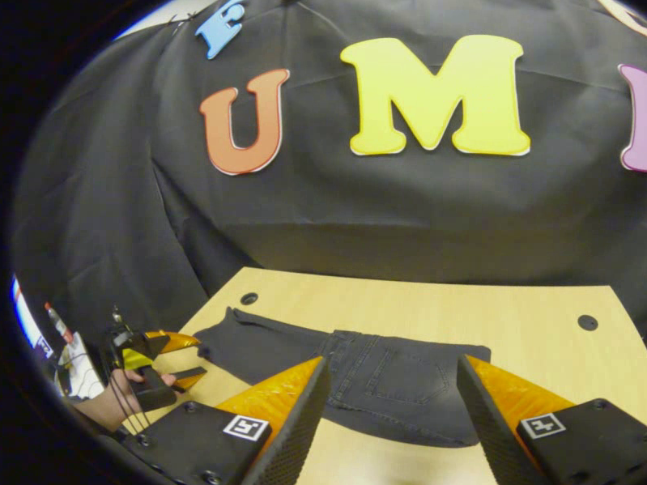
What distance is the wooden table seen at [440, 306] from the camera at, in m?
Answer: approx. 0.520 m
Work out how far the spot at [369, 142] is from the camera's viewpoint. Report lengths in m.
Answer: approx. 0.478 m
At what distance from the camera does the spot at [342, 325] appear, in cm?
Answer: approx. 54.4 cm
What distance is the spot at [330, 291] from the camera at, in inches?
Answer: approx. 26.3 in
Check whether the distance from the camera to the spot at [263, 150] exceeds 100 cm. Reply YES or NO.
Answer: NO
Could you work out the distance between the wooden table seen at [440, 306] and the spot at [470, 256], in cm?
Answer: approx. 14.8 cm
